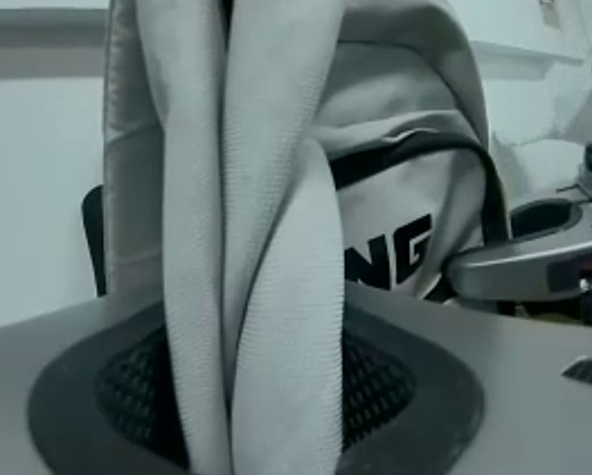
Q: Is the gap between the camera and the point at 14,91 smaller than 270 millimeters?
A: No.
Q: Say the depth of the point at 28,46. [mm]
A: 618 millimeters.
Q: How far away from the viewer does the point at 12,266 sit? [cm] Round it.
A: 76 centimeters.
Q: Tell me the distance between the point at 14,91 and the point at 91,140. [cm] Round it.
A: 25 centimeters.
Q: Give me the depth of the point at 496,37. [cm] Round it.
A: 138 centimeters.
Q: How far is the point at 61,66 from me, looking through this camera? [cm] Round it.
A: 68 centimeters.
